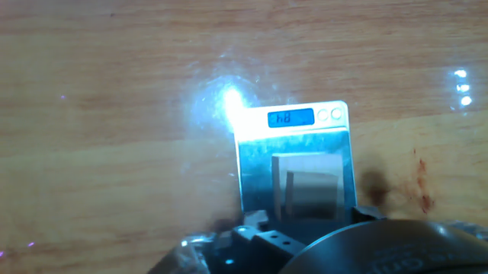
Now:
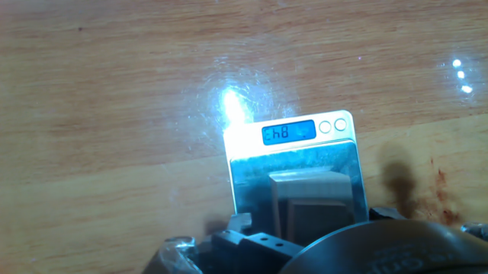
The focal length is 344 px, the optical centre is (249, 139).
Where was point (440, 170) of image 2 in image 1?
[421, 160]
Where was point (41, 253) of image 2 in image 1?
[66, 211]
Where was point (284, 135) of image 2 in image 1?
[286, 120]
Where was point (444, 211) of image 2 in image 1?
[423, 197]
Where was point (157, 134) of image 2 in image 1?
[174, 113]
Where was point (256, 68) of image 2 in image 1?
[265, 60]
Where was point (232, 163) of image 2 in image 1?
[239, 143]
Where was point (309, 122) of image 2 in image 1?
[309, 110]
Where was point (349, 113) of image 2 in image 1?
[345, 104]
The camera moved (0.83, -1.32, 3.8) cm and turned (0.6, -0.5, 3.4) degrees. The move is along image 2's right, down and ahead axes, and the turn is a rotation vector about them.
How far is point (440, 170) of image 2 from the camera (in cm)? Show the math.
In image 1: (421, 160)
Lens distortion: small
Without the rotation = (421, 160) rotated by (-0.6, 0.5, -3.4) degrees = (426, 153)
Shift in y = 153 − 170 = -17 px
Pixels from centre = 153 − 139 = 14 px
Depth = (focal length × move down − pixels from centre × move ahead) / shift = (344 × (-1.32) − 14 × 3.8) / (-17) = (-454.08 − 53.2) / (-17) = -507.28 / (-17) = 29.8 cm
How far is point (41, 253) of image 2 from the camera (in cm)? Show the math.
In image 1: (66, 211)
Lens distortion: small
Without the rotation = (66, 211) rotated by (-0.6, 0.5, -3.4) degrees = (74, 225)
Shift in x = 74 − 41 = 33 px
Pixels from centre = 74 − 249 = -175 px
Depth = (focal length × move right − pixels from centre × move ahead) / shift = (344 × 0.83 − (-175) × 3.8) / 33 = (285.52 − (-665)) / 33 = 950.52 / 33 = 28.8 cm
